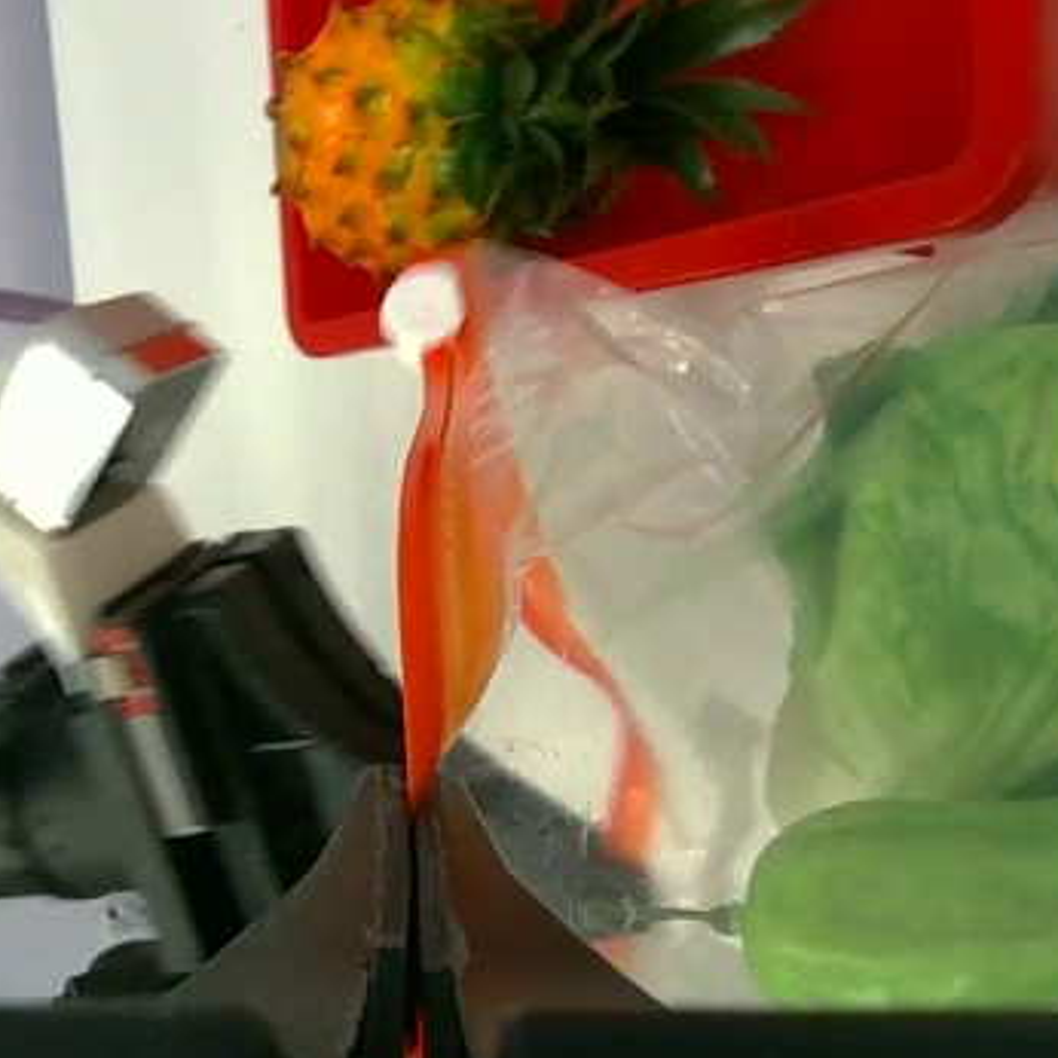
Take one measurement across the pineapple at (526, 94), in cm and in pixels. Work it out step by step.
True size ≈ 16.7 cm
Endpoints: (279, 153), (776, 35)
Apparent size = √((776 - 279)² + (153 - 35)²) = 511 px
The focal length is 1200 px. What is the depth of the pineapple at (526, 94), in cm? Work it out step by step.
Distance from the camera = focal length × true size / apparent size = 1200 × 16.7 / 511 = 39.2 cm
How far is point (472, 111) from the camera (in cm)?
36.8
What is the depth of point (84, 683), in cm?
25.2
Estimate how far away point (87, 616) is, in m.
0.249
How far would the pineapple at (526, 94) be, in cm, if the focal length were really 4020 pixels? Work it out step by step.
Distance from the camera = focal length × true size / apparent size = 4020 × 16.7 / 511 = 131.4 cm
